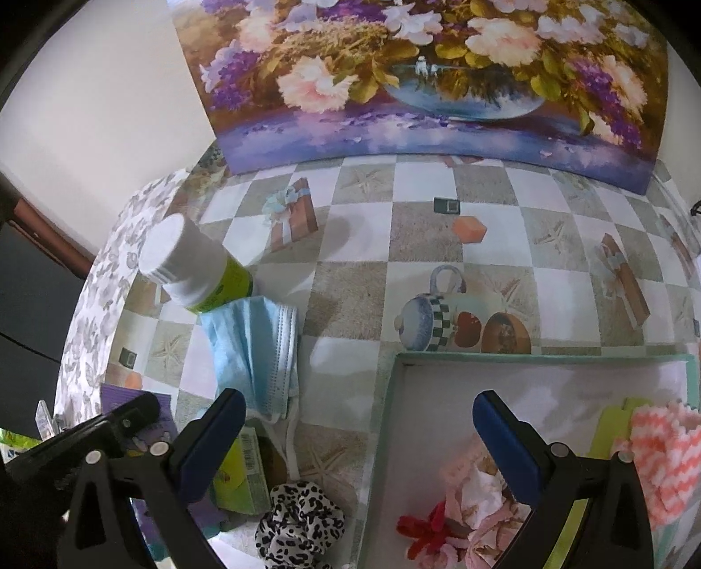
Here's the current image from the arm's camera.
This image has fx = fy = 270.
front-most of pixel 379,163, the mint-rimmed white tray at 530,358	The mint-rimmed white tray at 530,358
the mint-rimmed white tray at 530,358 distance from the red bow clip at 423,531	0.125 meters
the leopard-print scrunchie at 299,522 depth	0.124 meters
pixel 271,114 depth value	0.270 meters
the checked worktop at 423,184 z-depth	0.254 meters
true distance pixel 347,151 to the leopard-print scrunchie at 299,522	0.356 meters
